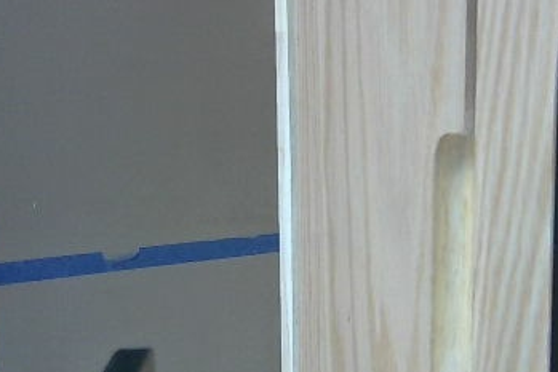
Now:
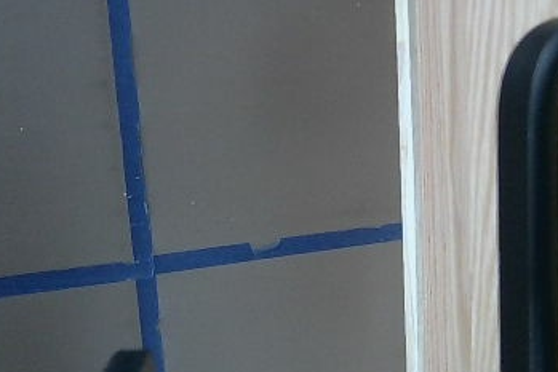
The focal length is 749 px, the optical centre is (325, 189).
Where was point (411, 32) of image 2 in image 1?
[289, 22]
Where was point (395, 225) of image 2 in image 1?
[270, 236]
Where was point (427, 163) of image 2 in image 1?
[303, 167]
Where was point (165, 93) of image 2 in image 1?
[2, 77]
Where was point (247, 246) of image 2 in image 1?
[98, 256]
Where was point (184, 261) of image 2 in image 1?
[22, 271]
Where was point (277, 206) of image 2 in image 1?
[135, 211]
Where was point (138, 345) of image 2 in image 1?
out of view
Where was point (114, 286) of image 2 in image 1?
out of view
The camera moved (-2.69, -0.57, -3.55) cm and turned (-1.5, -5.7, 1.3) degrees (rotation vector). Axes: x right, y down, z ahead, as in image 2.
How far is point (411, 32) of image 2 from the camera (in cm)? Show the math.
In image 1: (289, 22)
Lens distortion: small
Corrected for the turn = (289, 22) rotated by (1.5, 5.7, -1.3) degrees = (360, 1)
Shift in x = 360 - 411 = -51 px
Pixels from centre = 360 - 325 = 35 px
Depth = (focal length * move right - pixels from centre * move ahead) / shift = (749 * (-2.69) - 35 * (-3.55)) / (-51) = (-2014.81 - (-124.25)) / (-51) = -1890.56 / (-51) = 37.1 cm
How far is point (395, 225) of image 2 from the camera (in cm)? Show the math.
In image 1: (270, 236)
Lens distortion: small
Corrected for the turn = (270, 236) rotated by (1.5, 5.7, -1.3) degrees = (345, 217)
Shift in x = 345 - 395 = -50 px
Pixels from centre = 345 - 325 = 20 px
Depth = (focal length * move right - pixels from centre * move ahead) / shift = (749 * (-2.69) - 20 * (-3.55)) / (-50) = (-2014.81 - (-71)) / (-50) = -1943.81 / (-50) = 38.9 cm
